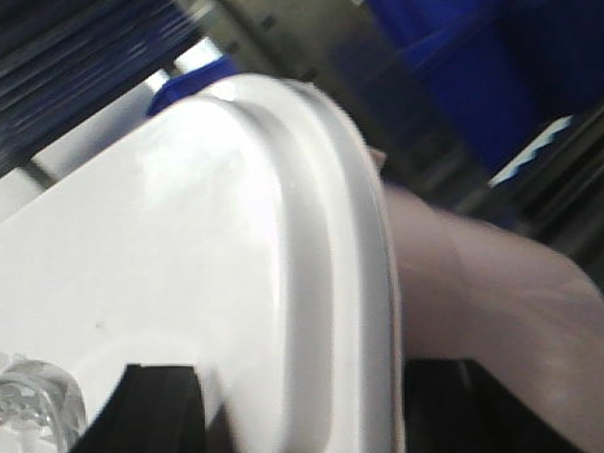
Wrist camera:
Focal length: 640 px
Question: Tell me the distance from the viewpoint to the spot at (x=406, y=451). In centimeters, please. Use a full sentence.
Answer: From the lens, the spot at (x=406, y=451) is about 10.1 centimetres away.

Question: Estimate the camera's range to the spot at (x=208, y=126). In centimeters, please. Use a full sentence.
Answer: Looking through the camera, the spot at (x=208, y=126) is about 13.4 centimetres away.

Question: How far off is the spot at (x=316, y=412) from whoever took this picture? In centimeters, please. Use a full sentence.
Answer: From the look of it, the spot at (x=316, y=412) is 10.2 centimetres from the camera.

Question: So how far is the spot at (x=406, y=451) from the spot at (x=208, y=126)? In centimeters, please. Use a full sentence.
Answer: A straight line from the spot at (x=406, y=451) to the spot at (x=208, y=126) would be 7.5 centimetres long.

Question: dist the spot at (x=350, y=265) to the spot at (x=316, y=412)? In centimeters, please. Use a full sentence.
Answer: From the spot at (x=350, y=265) to the spot at (x=316, y=412) it is 2.4 centimetres.

